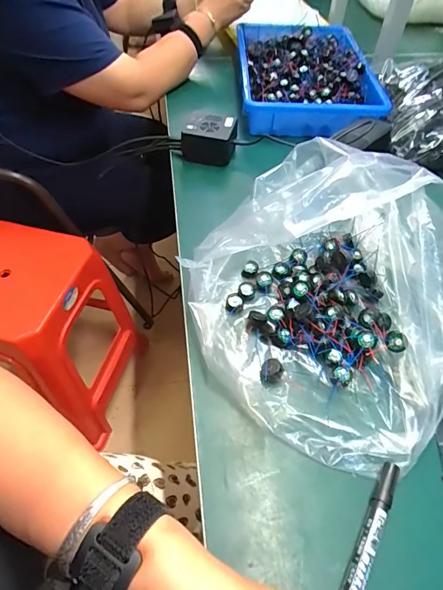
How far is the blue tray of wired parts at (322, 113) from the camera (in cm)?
78.8
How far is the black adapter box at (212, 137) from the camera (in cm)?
63.9
